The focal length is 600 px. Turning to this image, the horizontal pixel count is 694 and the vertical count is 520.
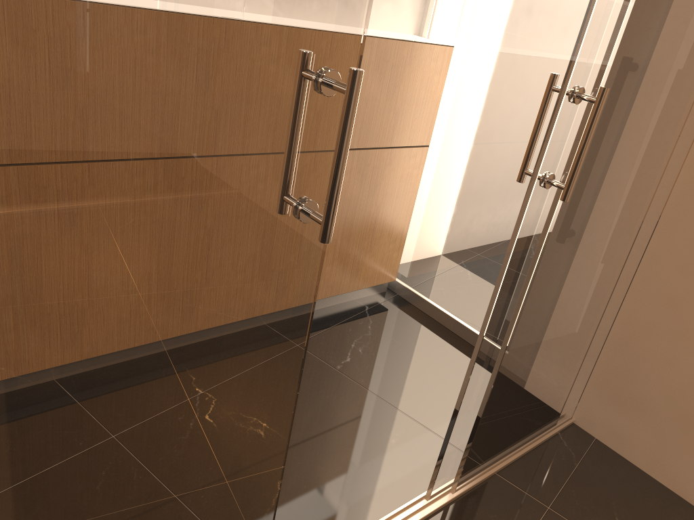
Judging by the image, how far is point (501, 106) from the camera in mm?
2923

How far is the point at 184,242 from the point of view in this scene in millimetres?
1005

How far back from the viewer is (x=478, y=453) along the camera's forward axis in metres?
2.23

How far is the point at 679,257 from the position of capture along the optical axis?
7.73 feet

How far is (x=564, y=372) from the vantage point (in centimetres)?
246

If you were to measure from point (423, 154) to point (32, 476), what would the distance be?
258cm

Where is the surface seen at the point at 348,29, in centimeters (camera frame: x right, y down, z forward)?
(0, -40, 103)

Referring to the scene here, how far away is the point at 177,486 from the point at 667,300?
6.66 ft

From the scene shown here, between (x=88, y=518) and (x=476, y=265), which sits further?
(x=476, y=265)

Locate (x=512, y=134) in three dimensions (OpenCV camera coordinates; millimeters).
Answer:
(797, -607, 2904)

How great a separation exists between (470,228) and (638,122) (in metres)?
1.36

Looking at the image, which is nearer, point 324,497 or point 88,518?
point 88,518

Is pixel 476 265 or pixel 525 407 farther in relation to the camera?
pixel 476 265

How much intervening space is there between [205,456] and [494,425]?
1.27m

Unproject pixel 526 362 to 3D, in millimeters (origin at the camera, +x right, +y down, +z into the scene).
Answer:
(638, 365, 2139)

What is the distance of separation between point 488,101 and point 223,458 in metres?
2.27

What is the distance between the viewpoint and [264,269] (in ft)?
3.78

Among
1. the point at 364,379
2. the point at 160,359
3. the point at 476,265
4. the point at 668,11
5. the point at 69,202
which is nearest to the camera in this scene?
the point at 69,202

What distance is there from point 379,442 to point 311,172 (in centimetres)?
162

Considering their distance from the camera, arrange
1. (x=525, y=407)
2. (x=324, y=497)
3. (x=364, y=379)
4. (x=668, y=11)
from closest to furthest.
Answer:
(x=668, y=11) → (x=324, y=497) → (x=525, y=407) → (x=364, y=379)

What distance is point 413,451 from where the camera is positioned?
96.0 inches

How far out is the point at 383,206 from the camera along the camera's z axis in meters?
3.20

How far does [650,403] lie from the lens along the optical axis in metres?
2.53
